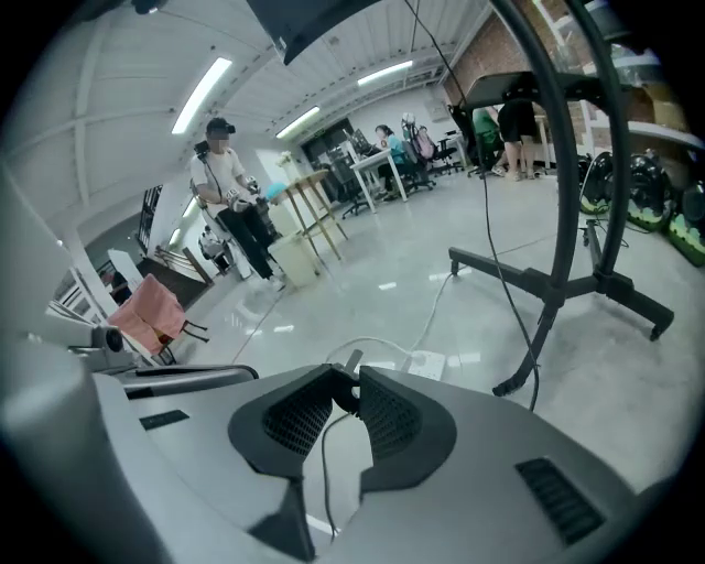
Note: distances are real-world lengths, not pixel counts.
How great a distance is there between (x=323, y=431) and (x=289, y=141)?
233.13 inches

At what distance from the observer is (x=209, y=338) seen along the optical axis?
1.437 meters

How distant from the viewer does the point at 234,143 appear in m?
2.597

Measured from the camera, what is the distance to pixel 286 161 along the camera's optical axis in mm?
1238

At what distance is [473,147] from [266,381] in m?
3.182

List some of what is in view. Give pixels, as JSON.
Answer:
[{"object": "thin black cable", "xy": [324, 449]}]

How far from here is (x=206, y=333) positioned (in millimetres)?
1615

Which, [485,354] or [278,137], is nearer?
[485,354]

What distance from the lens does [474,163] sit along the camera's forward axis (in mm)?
2016

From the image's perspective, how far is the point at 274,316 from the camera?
45.10 inches

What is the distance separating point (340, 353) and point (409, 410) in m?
0.613

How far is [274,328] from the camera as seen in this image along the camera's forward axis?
1004mm

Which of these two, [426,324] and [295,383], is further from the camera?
[426,324]

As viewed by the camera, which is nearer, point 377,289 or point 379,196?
point 377,289

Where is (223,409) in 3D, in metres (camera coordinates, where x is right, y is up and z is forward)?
(-0.046, -0.047, 0.045)

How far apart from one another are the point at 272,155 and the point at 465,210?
4.282 metres

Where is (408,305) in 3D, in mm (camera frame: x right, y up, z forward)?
(253, -93, 665)

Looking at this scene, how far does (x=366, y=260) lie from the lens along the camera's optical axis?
1195 millimetres
